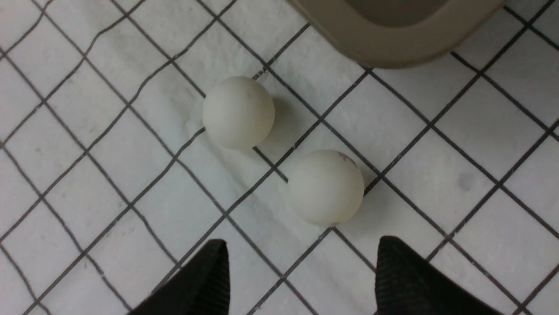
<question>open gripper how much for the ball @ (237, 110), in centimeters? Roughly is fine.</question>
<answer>4 cm</answer>
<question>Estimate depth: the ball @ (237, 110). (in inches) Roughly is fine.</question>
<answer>8 in</answer>
